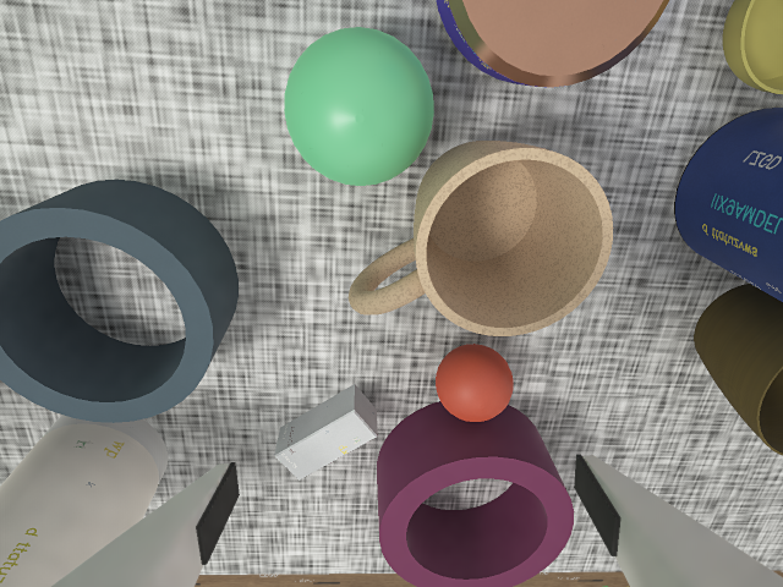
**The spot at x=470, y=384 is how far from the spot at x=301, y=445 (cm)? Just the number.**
9.7

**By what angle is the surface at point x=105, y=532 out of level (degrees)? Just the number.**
90

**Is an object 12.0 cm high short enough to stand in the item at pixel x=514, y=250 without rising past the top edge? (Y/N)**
N.

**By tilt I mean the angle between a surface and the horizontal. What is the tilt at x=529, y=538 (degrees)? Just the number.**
90

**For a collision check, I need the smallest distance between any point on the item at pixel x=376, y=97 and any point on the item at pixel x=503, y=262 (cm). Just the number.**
0.9

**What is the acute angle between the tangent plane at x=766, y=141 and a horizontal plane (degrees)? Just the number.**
90

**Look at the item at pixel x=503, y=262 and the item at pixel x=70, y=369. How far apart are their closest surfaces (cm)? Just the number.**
5.6

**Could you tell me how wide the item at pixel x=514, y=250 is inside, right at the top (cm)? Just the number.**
6.4

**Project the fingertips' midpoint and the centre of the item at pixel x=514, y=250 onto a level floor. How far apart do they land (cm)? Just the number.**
7.4

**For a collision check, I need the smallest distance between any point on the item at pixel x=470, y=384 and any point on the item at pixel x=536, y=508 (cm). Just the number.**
0.4

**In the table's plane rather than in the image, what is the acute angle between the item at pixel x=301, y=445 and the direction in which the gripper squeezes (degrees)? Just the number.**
31

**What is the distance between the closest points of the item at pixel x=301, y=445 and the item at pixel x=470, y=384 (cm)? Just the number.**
3.9

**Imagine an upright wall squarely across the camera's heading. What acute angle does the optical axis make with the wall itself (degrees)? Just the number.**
25

